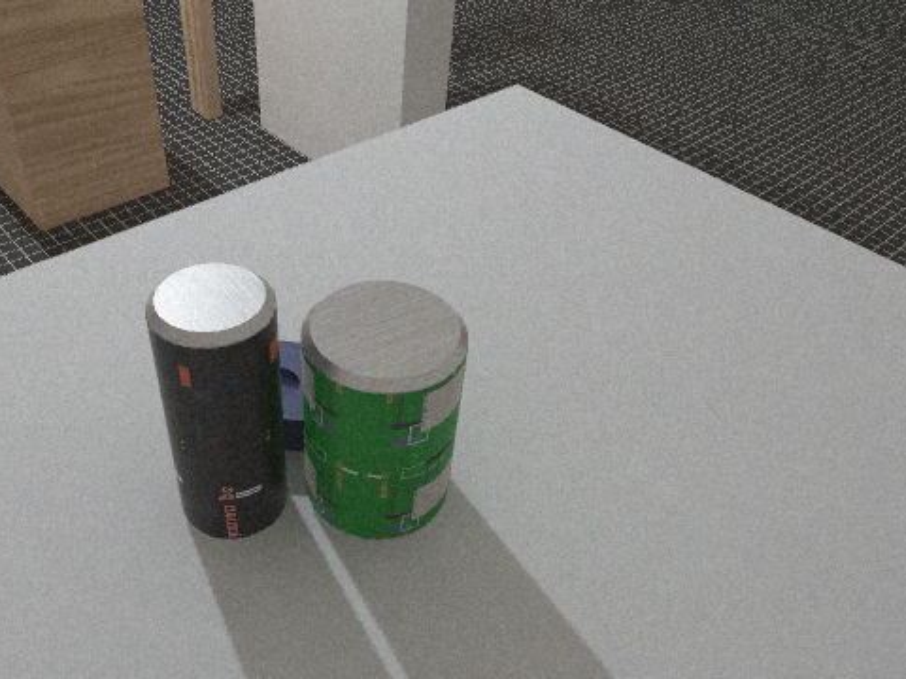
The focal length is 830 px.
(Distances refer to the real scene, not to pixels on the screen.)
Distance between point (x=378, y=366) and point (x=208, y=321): 0.07 metres
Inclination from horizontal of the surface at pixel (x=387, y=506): 90 deg
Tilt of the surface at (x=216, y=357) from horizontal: 90 deg
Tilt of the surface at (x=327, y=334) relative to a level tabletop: 0 deg
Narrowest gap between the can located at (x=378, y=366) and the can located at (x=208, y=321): 0.01 metres
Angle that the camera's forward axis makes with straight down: 49 deg
